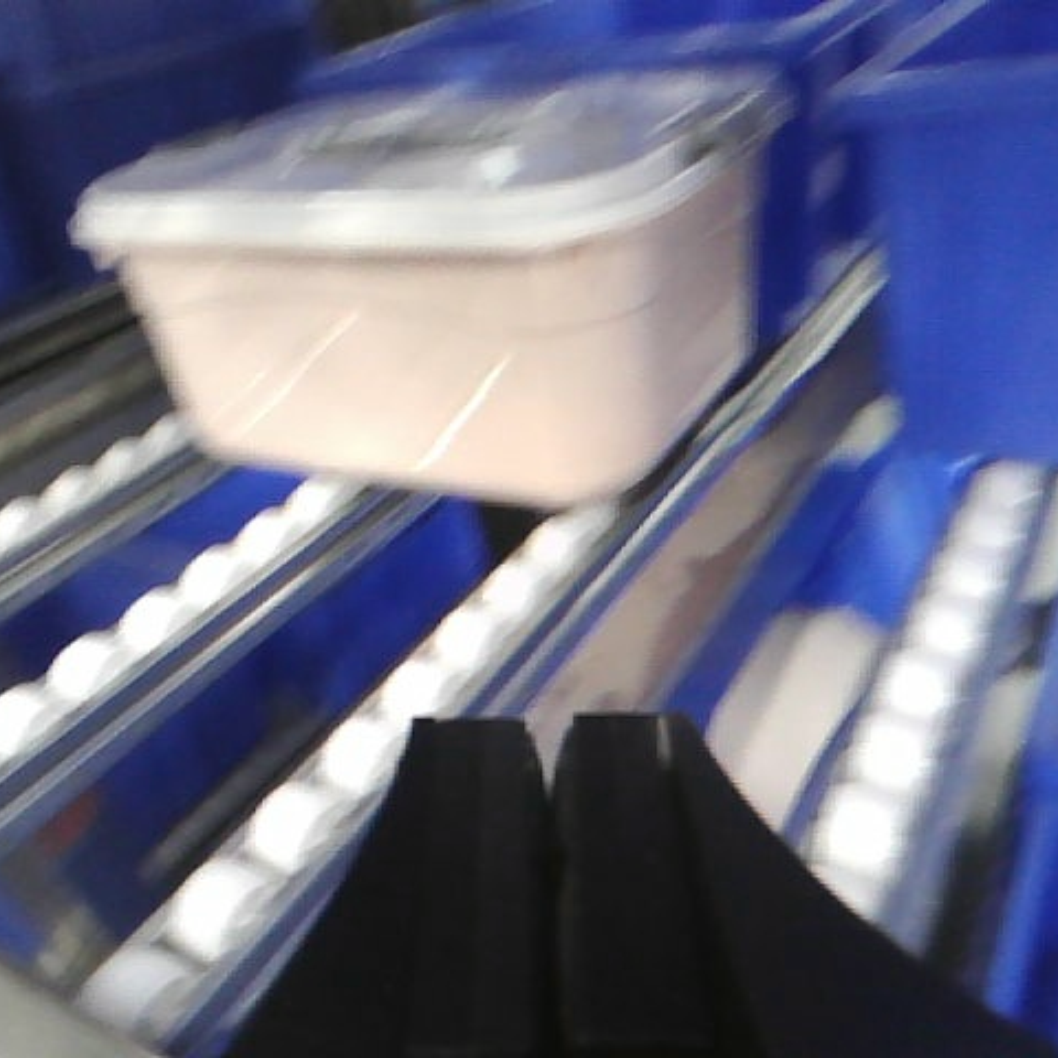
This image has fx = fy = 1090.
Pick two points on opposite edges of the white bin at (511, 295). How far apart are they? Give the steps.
Real size ≈ 30.7 cm
Edges: (146, 322), (750, 279)
Size in the image = √((750 - 146)² + (322 - 279)²) = 606 px
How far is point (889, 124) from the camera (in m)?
0.445
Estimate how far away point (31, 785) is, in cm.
42.8
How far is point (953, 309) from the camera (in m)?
0.471
